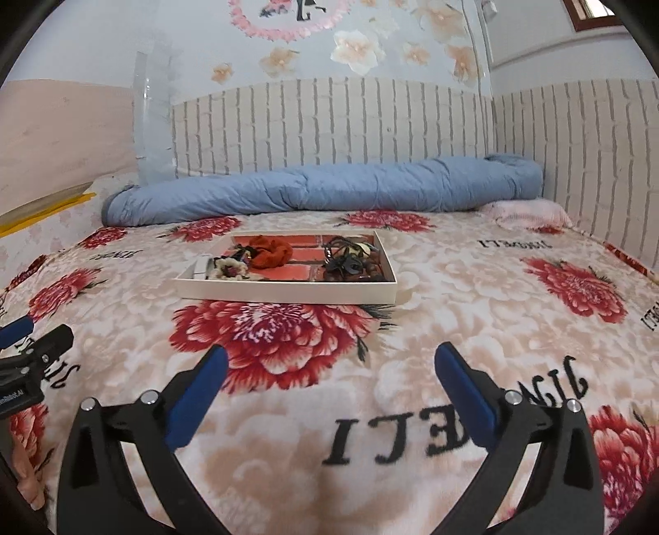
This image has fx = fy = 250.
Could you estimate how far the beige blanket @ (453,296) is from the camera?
Approximately 33.7cm
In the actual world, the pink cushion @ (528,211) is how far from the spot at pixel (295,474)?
Approximately 101.2cm
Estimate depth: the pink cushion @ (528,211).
Approximately 70.6cm
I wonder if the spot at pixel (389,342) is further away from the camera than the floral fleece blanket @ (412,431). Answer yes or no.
Yes
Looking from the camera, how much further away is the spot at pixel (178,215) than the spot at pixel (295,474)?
Approximately 71.2cm
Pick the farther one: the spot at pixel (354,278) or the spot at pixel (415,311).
The spot at pixel (354,278)
